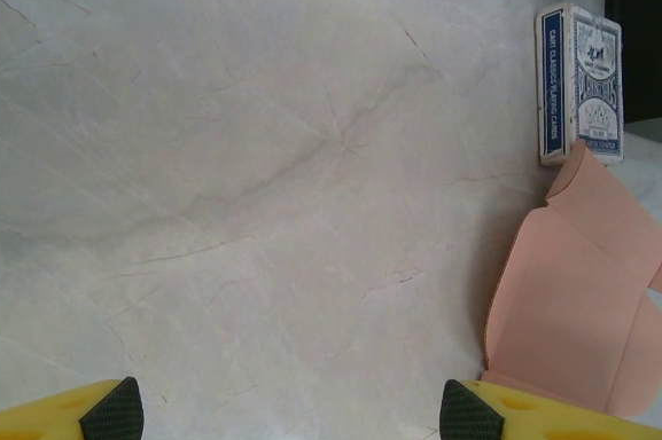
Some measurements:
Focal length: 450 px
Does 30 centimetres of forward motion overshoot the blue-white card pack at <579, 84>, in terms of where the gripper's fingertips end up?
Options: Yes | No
Yes
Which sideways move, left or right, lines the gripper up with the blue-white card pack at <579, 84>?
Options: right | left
right
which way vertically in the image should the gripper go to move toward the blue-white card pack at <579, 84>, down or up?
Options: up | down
up
